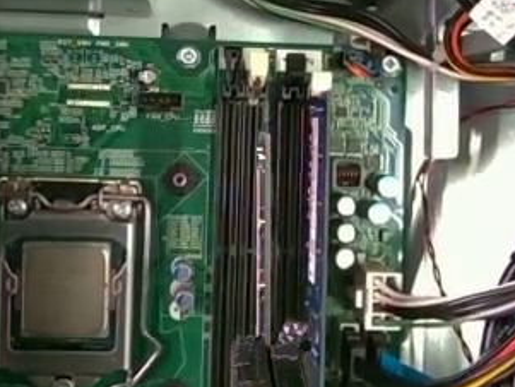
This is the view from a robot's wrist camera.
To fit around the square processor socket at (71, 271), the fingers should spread 2.9 centimetres.
